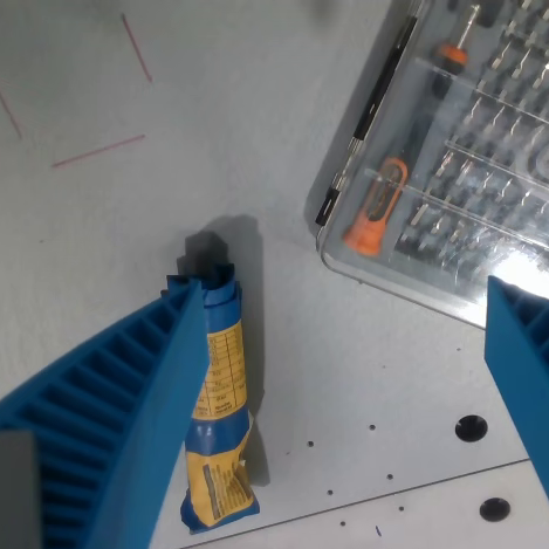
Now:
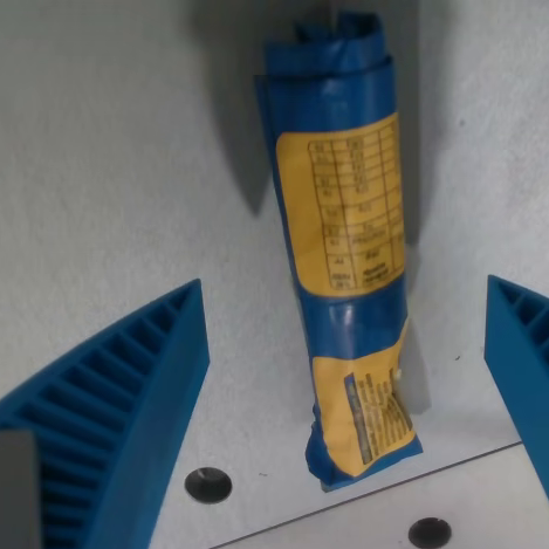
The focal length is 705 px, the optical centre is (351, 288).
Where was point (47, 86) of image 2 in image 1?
[41, 279]
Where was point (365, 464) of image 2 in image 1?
[216, 519]
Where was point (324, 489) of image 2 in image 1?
[190, 533]
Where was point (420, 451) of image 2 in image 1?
[257, 512]
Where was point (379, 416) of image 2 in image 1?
[224, 490]
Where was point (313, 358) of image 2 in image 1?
[186, 453]
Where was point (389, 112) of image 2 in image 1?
[232, 324]
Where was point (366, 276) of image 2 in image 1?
[217, 410]
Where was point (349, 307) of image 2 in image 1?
[209, 425]
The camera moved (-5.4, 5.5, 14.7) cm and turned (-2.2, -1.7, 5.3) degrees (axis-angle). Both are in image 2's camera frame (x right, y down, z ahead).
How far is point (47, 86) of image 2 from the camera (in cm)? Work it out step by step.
Same point in image 1: (41, 279)
Lens distortion: small
Corrected for the turn = (41, 279) rotated by (2.2, 1.7, -5.3) degrees = (65, 280)
Shift in y = 280 - 86 = 194 px
Pixels from centre = 280 - 288 = -8 px
Depth = (focal length * move down - pixels from centre * move ahead) / shift = (705 * 5.5 - (-8) * 14.7) / 194 = (3877.5 - (-117.6)) / 194 = 3995.1 / 194 = 20.6 cm
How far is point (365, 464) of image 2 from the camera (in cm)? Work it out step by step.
Same point in image 1: (216, 519)
Lens distortion: small
Corrected for the turn = (216, 519) rotated by (2.2, 1.7, -5.3) degrees = (259, 499)
Shift in x = 259 - 365 = -106 px
Pixels from centre = 259 - 351 = -92 px
Depth = (focal length * move right - pixels from centre * move ahead) / shift = (705 * (-5.4) - (-92) * 14.7) / (-106) = (-3807 - (-1352.4)) / (-106) = -2454.6 / (-106) = 23.2 cm
